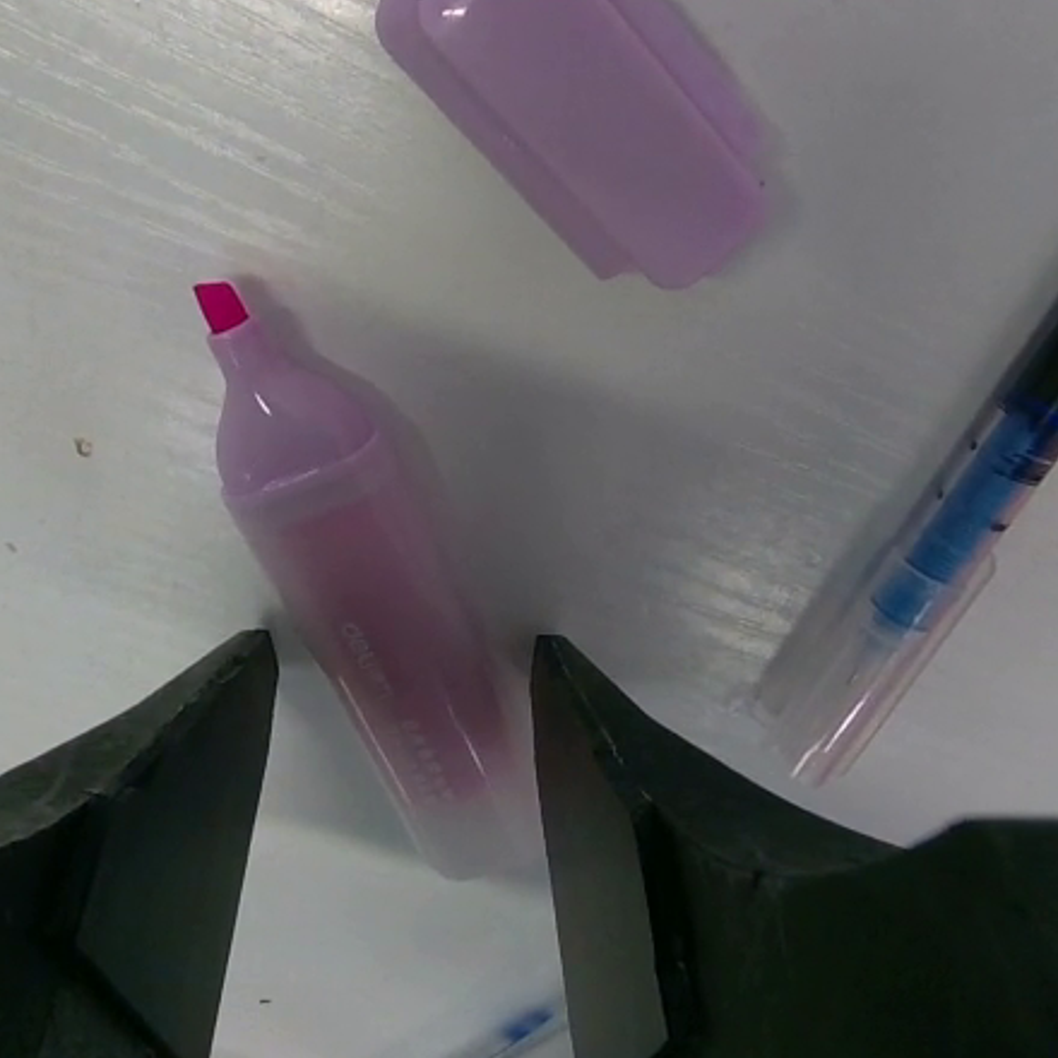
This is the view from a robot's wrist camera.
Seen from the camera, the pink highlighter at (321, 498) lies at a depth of 0.13 m.
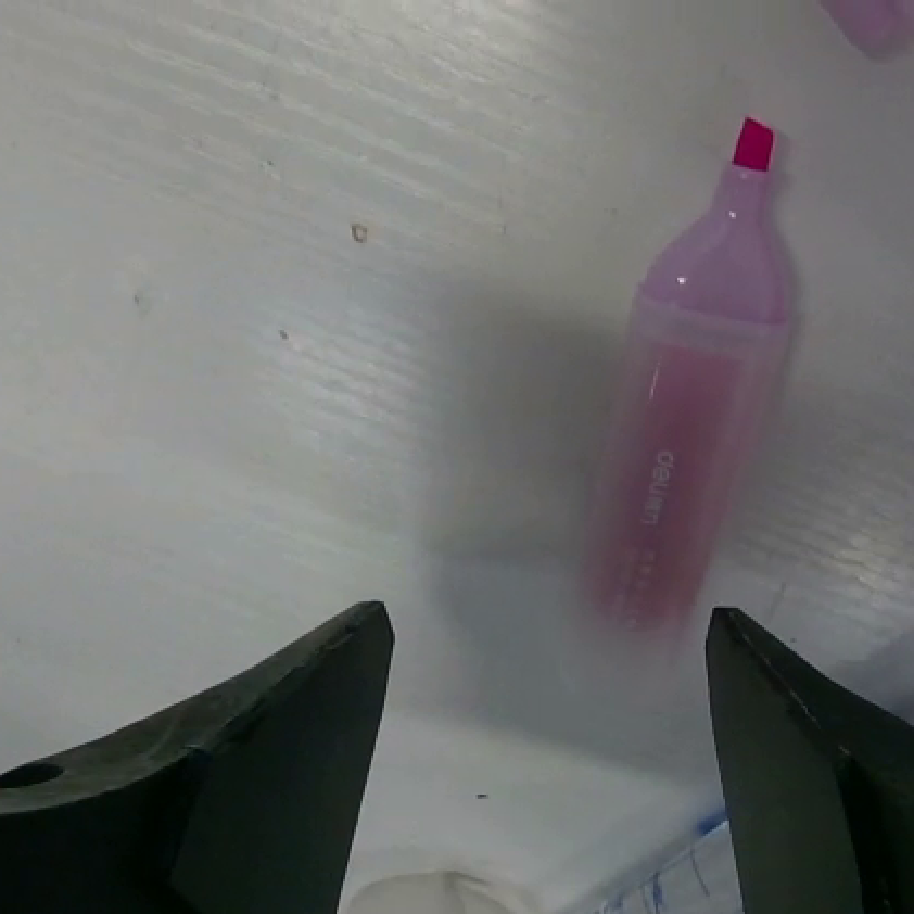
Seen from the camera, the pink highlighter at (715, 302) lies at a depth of 0.13 m.
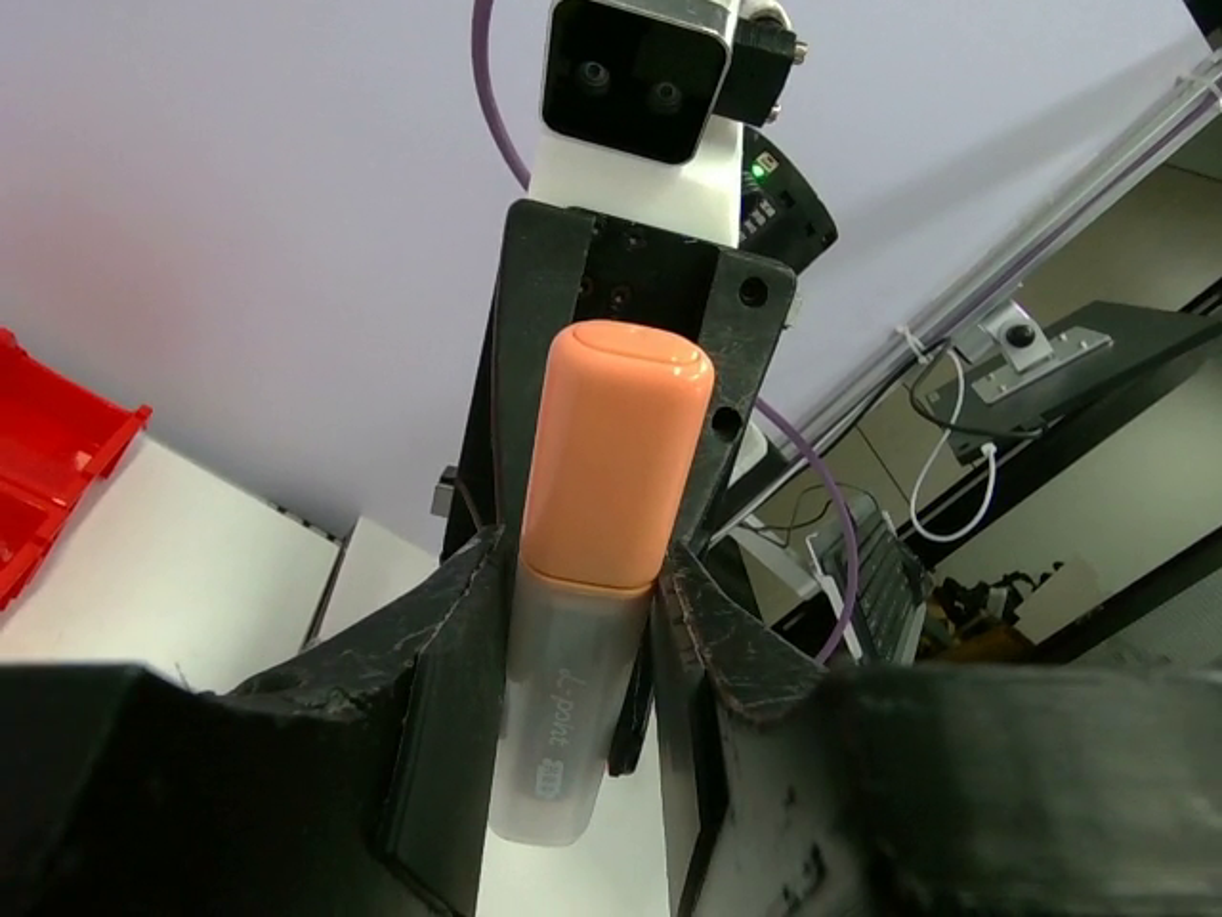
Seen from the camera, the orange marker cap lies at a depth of 0.10 m.
